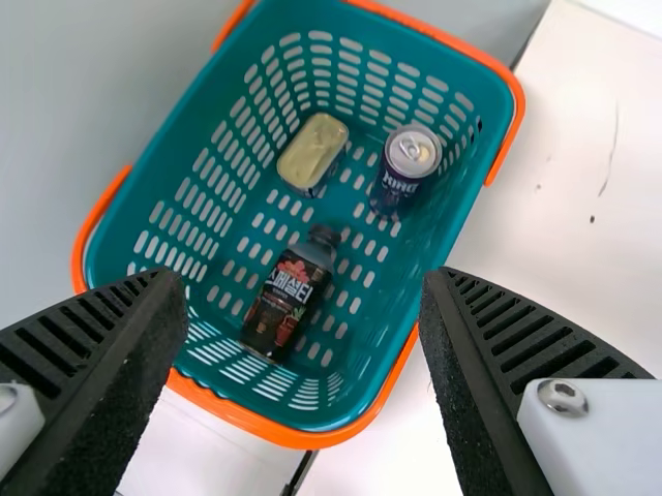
- Measure the width of the purple can from the image. Report lengths in centimeters. A rough figure will do. Just the number.
= 5
- Tell me the distance between the camera and the purple can. Report lengths in centimeters. A rough figure will do. Just the number.
= 39
